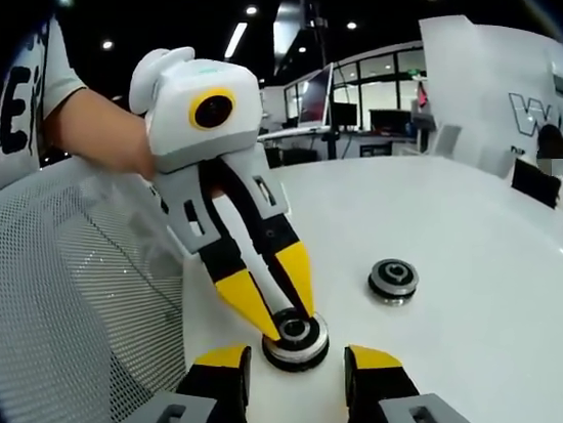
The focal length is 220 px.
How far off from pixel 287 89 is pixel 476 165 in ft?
14.414

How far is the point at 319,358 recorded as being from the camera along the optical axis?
108 millimetres

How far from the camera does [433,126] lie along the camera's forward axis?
1.785 meters

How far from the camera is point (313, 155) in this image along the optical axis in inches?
84.05

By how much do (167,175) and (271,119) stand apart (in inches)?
192.16

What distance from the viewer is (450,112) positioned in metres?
1.589

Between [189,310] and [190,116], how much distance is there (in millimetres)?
155

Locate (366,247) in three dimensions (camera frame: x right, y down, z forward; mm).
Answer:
(96, 39, 227)

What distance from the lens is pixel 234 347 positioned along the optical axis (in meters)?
0.092

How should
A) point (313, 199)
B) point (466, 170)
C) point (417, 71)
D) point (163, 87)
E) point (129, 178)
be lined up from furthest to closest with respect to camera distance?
point (417, 71) → point (466, 170) → point (313, 199) → point (129, 178) → point (163, 87)

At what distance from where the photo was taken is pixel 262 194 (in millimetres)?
144

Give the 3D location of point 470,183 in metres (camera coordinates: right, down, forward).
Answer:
(0.552, -0.105, 0.459)

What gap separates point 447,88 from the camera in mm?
1530

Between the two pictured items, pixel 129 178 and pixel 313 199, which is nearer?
pixel 129 178

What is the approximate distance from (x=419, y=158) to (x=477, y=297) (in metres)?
0.846

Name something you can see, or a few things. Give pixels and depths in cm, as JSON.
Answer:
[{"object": "small silver metal wheel", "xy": [296, 339], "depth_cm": 11.2}]

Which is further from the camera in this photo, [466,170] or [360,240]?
[466,170]

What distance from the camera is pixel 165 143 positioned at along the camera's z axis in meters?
0.101
